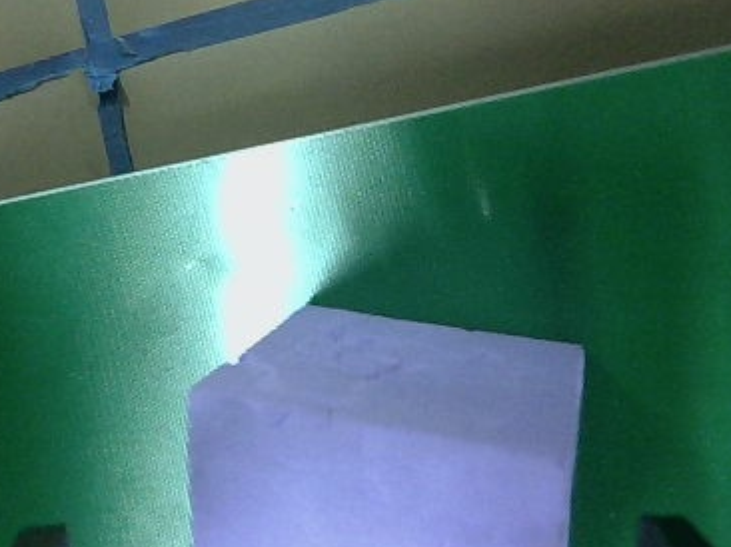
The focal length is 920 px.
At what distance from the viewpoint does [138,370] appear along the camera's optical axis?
216 mm

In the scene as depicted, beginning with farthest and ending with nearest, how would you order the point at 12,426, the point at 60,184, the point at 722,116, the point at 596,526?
the point at 60,184 → the point at 12,426 → the point at 596,526 → the point at 722,116

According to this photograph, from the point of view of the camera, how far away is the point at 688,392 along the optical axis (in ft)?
0.610

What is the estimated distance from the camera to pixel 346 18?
0.842 feet

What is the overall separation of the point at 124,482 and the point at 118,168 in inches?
4.14

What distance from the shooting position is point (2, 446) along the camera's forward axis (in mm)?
230

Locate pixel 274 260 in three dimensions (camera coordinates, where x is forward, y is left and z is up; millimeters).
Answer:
(201, 20, 3)

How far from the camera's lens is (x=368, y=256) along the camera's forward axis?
0.196m

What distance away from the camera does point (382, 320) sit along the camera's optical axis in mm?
196

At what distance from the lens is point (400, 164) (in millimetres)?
191

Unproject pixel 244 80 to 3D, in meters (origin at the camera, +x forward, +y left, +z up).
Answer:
(0.268, 0.036, 0.057)

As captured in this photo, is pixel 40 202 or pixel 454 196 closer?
pixel 454 196

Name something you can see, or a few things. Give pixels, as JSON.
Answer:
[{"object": "purple block", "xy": [384, 506]}]

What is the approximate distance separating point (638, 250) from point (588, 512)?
5.4cm

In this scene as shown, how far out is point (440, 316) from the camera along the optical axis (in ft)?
0.641

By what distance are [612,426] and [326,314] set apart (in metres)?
0.061

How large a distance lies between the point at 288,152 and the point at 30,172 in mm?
136

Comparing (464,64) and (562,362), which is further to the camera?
(464,64)
